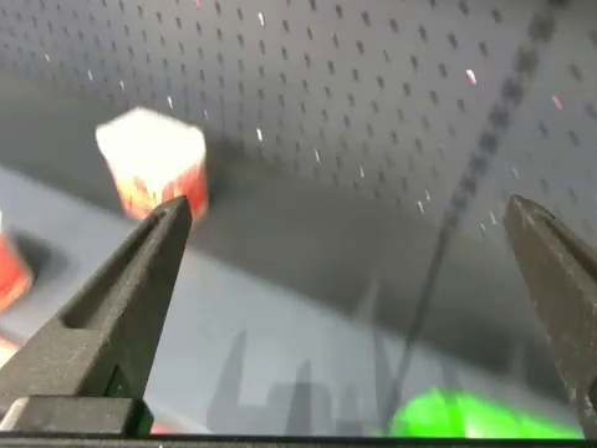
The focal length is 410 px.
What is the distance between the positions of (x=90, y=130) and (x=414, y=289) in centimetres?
42.9

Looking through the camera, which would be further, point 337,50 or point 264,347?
point 337,50

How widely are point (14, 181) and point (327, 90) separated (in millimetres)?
341

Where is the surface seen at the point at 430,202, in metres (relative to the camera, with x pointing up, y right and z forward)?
(0.022, 0.135, 0.405)

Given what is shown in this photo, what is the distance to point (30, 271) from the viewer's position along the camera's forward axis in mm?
356

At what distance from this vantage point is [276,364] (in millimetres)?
294

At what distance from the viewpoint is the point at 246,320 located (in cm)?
31.9

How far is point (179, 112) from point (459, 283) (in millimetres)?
377

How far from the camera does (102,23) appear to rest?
0.487m

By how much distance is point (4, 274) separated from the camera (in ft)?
1.036

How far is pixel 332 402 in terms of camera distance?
0.276 metres

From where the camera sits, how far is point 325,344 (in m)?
0.308

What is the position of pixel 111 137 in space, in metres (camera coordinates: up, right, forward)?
(0.076, -0.164, 0.367)

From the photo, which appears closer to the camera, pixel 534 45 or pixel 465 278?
pixel 534 45

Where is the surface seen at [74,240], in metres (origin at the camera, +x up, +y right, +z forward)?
(-0.015, -0.204, 0.381)

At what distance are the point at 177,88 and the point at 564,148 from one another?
1.340ft

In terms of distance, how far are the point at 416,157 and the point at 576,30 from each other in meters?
0.156

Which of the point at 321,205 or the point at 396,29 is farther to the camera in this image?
the point at 321,205

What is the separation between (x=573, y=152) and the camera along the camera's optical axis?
32.1 cm

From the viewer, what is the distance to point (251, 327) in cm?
31.4

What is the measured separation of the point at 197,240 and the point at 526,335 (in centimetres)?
29.6
